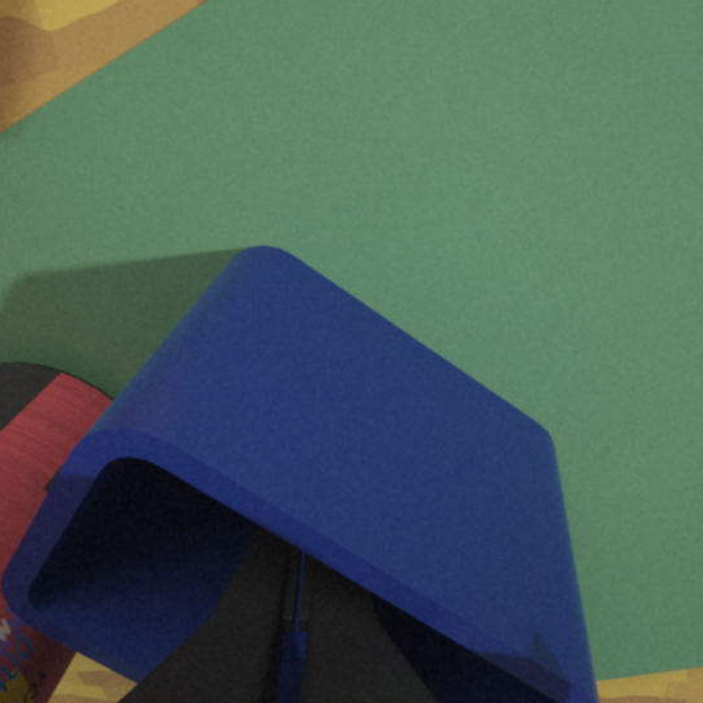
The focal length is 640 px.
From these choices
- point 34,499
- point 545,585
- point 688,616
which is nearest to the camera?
point 545,585

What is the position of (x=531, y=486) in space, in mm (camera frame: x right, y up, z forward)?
(38, -28, 134)

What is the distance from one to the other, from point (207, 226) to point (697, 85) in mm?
102

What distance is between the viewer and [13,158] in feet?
0.474

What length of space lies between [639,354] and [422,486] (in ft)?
0.214

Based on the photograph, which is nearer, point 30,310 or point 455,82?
point 455,82

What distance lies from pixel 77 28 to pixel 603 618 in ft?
0.663

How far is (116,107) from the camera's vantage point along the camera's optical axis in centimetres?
13.5

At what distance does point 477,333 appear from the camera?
0.485 ft

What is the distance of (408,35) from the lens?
11.9 cm

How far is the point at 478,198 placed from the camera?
132mm

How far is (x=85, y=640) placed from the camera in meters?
0.114

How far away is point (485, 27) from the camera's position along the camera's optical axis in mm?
116

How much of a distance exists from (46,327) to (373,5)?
112 mm

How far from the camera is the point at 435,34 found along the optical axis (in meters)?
0.118

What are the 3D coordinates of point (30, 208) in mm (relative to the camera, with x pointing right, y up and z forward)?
(-75, 33, 150)

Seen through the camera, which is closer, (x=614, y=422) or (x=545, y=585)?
(x=545, y=585)
